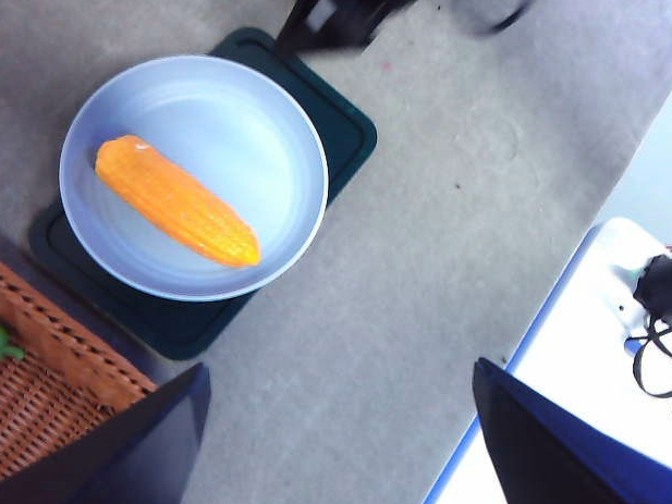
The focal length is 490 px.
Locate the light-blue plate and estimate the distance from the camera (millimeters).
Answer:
[260,124], 441 millimeters

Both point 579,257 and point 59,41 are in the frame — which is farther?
point 579,257

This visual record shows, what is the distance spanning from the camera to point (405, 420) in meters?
0.411

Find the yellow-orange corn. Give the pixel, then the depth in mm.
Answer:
(178,201), 370 mm

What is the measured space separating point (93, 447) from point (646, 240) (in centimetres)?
53.5

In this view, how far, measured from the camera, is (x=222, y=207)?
1.267ft

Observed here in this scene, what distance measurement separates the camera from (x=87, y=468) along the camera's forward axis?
7.7 cm

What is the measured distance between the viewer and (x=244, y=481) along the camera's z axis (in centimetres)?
37.9

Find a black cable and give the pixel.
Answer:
[651, 335]

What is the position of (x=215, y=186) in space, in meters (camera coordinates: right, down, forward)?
(-0.102, -0.055, 0.422)

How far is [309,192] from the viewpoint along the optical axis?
0.426 meters

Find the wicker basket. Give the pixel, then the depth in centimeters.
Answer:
(41, 365), 36.0 centimeters

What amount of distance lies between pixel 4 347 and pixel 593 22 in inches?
24.66

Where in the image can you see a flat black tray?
(346, 124)

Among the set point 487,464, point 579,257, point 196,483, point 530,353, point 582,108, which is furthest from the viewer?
point 582,108

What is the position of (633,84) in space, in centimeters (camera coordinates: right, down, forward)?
(32.0, -18.1, 53.1)

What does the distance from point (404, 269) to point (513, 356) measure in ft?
0.410

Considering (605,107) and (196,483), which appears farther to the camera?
(605,107)

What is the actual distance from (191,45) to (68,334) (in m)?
0.275

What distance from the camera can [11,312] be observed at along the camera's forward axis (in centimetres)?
33.6

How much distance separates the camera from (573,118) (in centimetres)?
50.7

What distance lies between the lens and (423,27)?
49.7cm
